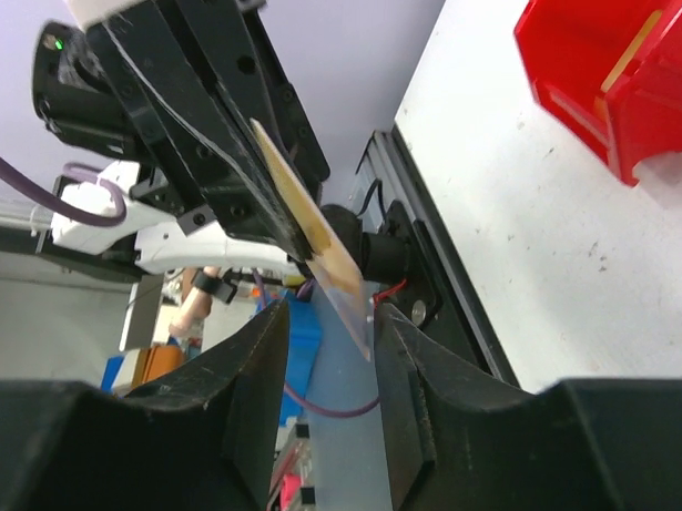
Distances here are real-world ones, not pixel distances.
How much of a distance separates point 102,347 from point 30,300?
1.990 ft

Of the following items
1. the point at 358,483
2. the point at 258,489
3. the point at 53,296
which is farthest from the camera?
the point at 53,296

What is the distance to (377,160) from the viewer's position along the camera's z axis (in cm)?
72.1

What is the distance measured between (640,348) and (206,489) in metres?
0.28

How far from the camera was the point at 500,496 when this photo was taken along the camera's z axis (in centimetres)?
4.7

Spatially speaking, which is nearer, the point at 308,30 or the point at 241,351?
the point at 241,351

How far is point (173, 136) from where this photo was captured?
7.40 inches

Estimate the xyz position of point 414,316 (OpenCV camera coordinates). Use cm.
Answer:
(8.6, 7.2, 51.6)

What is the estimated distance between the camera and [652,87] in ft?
0.69

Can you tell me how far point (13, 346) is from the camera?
2.96 m

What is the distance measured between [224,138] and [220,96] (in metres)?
0.02

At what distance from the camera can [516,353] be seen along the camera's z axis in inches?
14.20

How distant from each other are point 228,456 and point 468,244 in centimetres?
41.1

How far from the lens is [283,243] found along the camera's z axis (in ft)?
0.51

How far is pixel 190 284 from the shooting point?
3.221ft

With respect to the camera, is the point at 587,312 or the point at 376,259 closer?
the point at 587,312

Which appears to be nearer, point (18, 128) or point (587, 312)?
point (587, 312)

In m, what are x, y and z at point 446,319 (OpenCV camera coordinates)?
(0.111, 0.068, 0.461)

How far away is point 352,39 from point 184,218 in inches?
21.68

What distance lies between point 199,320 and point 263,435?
3.069 ft

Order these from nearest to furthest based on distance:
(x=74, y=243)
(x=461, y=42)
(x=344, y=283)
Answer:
(x=344, y=283)
(x=74, y=243)
(x=461, y=42)

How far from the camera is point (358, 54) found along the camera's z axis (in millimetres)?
673

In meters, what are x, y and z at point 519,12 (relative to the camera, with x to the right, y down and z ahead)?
(0.176, -0.239, 0.426)
